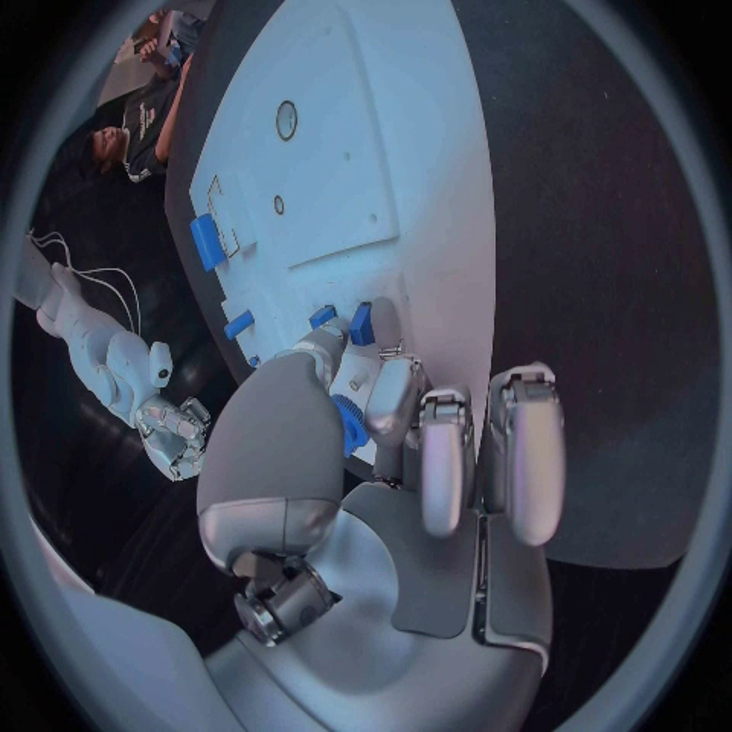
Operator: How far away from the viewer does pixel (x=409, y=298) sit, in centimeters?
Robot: Close to 12.3 cm.
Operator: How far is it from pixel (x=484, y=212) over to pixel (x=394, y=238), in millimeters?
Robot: I'd say 50 mm.
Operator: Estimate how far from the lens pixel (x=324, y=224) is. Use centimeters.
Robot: It's 12.1 cm away.
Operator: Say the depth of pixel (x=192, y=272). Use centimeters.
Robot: Maybe 40.8 cm.
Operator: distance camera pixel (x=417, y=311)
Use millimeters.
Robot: Roughly 126 mm from the viewpoint.
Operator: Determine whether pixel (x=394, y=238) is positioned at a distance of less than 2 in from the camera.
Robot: no
